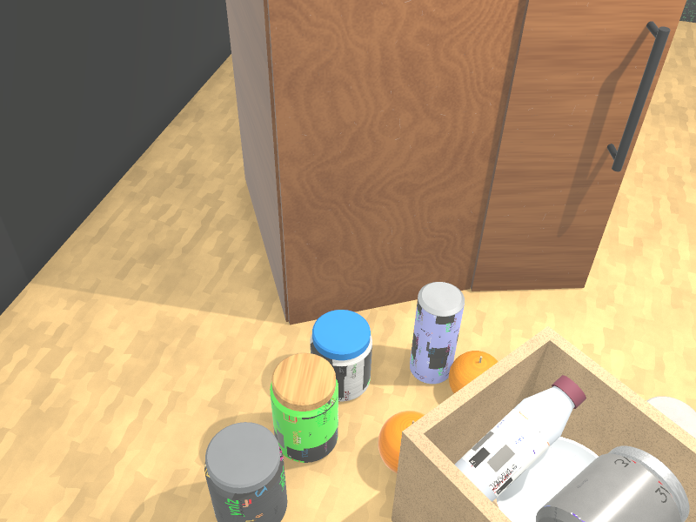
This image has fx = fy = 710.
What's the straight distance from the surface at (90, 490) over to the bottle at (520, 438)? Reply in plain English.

~46.3 centimetres

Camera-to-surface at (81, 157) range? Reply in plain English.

It's about 104.2 centimetres away.

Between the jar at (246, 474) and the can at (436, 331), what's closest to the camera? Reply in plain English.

That's the jar.

